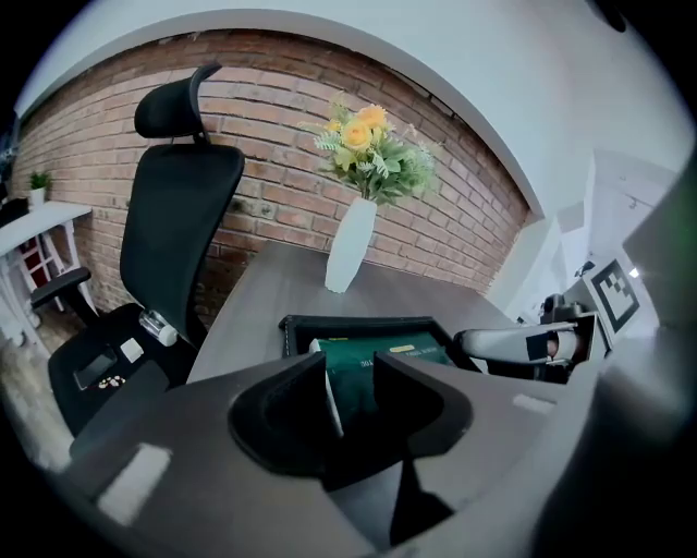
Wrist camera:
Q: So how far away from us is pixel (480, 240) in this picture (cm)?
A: approx. 74.4 centimeters
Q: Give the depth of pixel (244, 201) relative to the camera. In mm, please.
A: approx. 435 millimeters
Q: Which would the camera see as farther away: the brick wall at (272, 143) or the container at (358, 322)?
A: the brick wall
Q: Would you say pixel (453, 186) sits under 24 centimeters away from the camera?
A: no
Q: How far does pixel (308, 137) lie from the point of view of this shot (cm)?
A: approx. 39.3 centimeters
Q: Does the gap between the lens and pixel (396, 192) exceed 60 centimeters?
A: no
